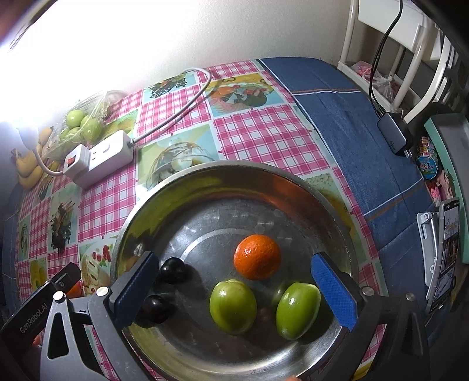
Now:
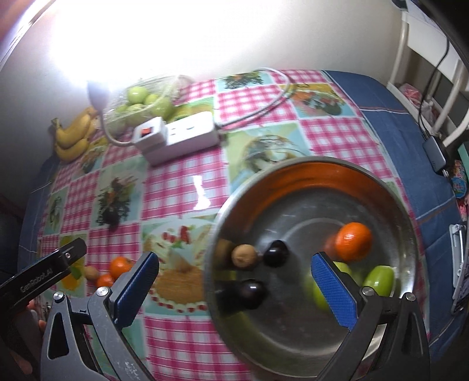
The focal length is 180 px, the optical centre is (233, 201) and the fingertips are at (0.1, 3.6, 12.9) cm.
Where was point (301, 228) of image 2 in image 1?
[202, 242]
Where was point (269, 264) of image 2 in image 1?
[166, 281]
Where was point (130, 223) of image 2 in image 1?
[71, 245]
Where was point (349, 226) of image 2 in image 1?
[247, 241]
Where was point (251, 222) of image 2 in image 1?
[153, 238]
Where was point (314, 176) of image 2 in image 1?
[215, 183]
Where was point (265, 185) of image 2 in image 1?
[160, 201]
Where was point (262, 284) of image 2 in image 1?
[163, 300]
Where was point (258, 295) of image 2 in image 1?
[161, 311]
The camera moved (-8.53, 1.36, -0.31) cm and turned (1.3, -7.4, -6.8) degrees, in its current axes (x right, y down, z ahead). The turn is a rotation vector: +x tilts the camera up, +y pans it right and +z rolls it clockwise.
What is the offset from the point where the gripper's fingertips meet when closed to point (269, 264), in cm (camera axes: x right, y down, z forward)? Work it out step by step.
Match in image 1: (166, 281)
Lens distortion: too large to triangulate
Depth by eye ≈ 16.0 cm
Right of the camera ≈ 3.4 cm
Down from the camera ≈ 5.9 cm
From the fingertips = (right, down, depth) − fingertips = (3.4, 5.9, 16.0) − (0.1, 3.6, 12.9) = (3.3, 2.3, 3.1) cm
Between the fingers? no
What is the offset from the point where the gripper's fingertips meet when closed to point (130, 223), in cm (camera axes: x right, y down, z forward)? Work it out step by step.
Match in image 1: (71, 245)
Lens distortion: too large to triangulate
Depth by eye ≈ 21.8 cm
Right of the camera ≈ -14.3 cm
Down from the camera ≈ 3.0 cm
From the fingertips = (right, down, depth) − fingertips = (-14.3, 3.0, 21.8) − (0.1, 3.6, 12.9) = (-14.4, -0.6, 8.9) cm
Between the fingers? no
